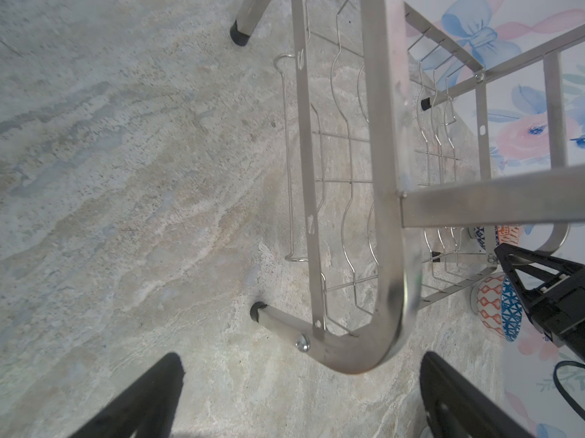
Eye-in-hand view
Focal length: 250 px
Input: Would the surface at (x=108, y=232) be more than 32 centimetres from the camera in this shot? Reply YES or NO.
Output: NO
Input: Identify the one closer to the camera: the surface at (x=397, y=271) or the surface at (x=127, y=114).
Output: Closer: the surface at (x=397, y=271)
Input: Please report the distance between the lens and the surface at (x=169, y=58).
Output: 19.0 centimetres or so.
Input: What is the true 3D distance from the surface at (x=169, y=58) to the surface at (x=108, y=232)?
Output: roughly 12.7 centimetres
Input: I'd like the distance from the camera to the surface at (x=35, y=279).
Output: It's about 14.5 centimetres away.
